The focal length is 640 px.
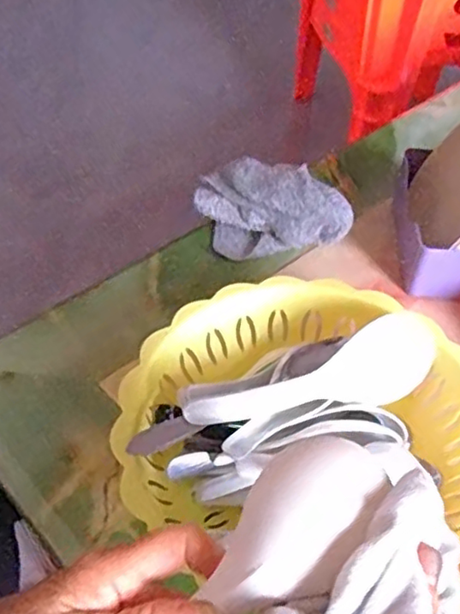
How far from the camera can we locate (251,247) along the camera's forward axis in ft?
1.941

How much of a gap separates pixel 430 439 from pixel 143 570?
0.256 meters

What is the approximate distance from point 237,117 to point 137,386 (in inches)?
61.60

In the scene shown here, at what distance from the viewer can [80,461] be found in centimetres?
45.4

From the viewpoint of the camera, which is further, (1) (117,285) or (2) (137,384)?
(1) (117,285)

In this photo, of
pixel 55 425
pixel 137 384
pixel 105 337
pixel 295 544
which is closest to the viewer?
pixel 295 544

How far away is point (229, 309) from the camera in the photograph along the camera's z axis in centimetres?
47.8

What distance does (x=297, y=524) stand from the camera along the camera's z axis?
0.247 metres

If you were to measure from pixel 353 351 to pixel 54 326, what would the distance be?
258mm

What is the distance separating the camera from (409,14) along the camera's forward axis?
1141 millimetres

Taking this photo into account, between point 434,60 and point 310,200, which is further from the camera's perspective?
point 434,60

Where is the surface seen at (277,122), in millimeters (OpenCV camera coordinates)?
(129, -494, 1711)

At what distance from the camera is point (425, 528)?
25.8cm

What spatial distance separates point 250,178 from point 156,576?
1.327 feet

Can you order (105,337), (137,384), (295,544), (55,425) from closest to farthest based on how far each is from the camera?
1. (295,544)
2. (137,384)
3. (55,425)
4. (105,337)

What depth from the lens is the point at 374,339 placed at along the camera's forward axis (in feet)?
1.408

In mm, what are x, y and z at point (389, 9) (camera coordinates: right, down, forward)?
(296, -550, 1184)

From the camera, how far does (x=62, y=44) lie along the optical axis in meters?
2.025

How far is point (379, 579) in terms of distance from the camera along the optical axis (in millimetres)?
234

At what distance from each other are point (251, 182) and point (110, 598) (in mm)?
414

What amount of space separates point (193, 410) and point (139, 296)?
0.189 m

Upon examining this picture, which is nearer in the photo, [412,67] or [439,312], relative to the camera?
[439,312]

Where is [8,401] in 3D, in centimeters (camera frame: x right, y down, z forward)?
(-16.8, 7.2, 49.0)
